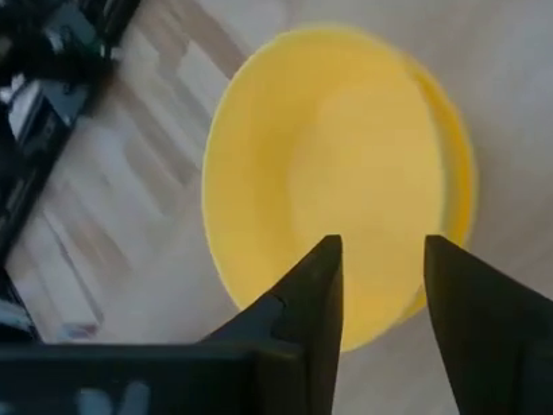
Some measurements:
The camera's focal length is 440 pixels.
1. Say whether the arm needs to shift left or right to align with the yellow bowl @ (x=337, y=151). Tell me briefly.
With respect to the fingers, the yellow bowl @ (x=337, y=151) is located on the left.
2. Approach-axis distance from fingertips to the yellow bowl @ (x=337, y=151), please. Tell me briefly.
Looking down the gripper's axis, the fingertips are behind the yellow bowl @ (x=337, y=151) by 104 mm.
